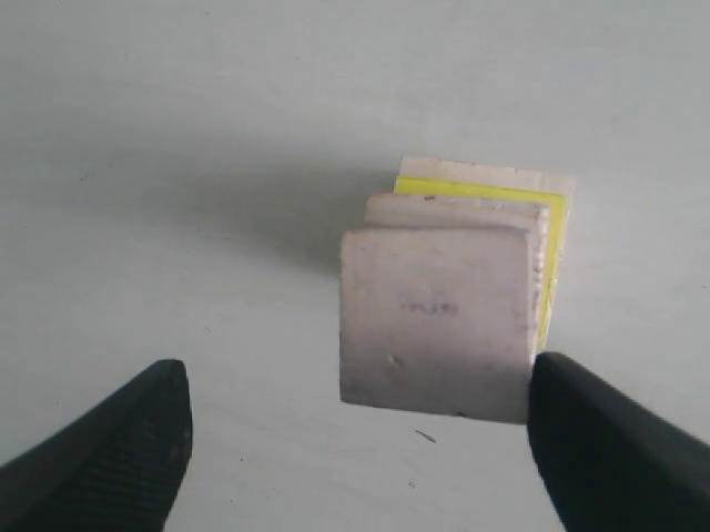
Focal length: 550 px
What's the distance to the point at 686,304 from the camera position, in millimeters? 301 mm
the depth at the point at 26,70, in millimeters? 427 mm
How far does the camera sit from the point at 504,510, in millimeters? 332 mm
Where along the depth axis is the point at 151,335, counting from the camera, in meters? 0.401 m
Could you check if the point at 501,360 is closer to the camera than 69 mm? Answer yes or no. no
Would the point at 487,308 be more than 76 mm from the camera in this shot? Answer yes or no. yes
